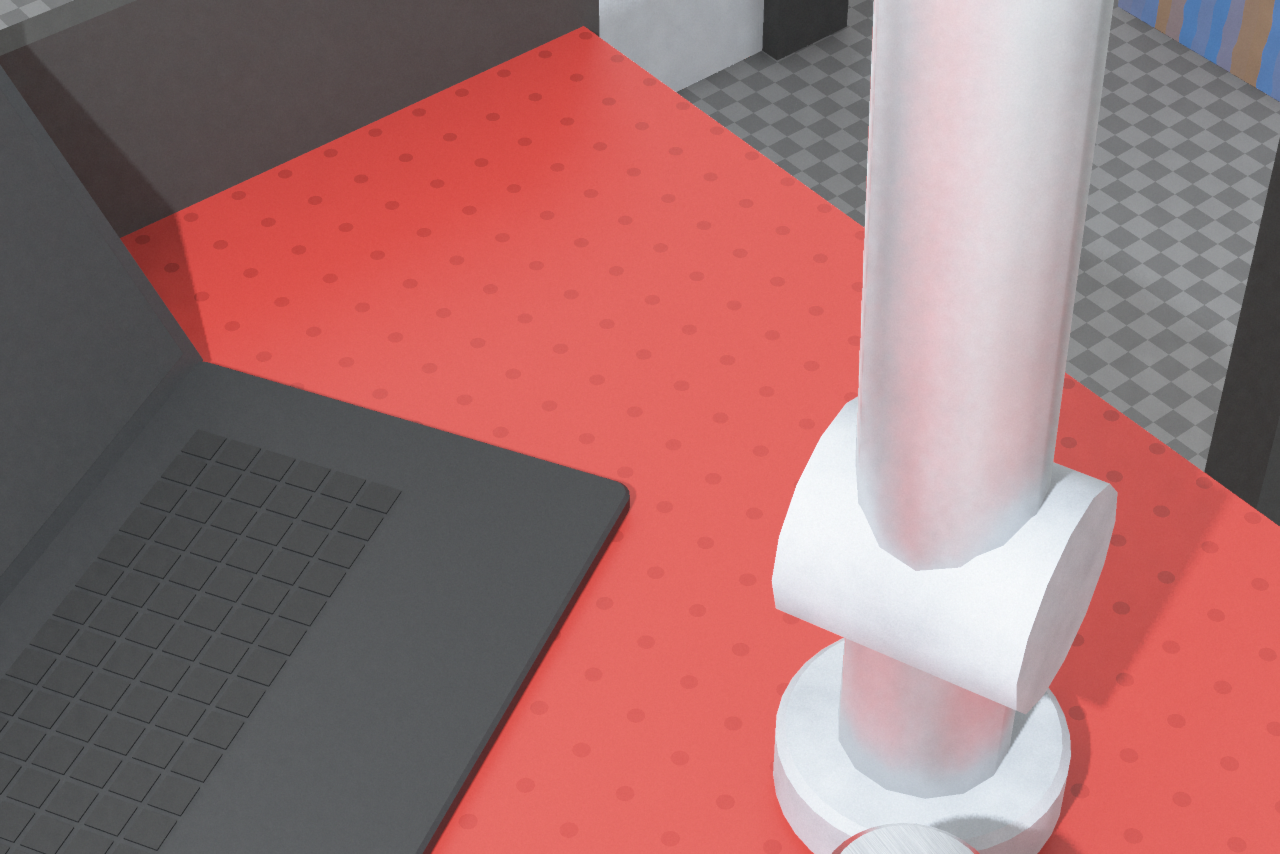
**Question:** How far off is point <546, 482> from whoever took this picture? I need it in metres.
**Answer:** 1.139 m

**Question:** Are the camera and point <182, 681> more than 1.8 m apart?
**Answer:** no

**Question:** Estimate the distance from the camera to the laptop seen at <241, 573>. I need it in metres.
**Answer:** 1.097 m

**Question:** In the actual world, the laptop seen at <241, 573> is how far from point <310, 426>? I need it in metres.
**Answer:** 0.100 m

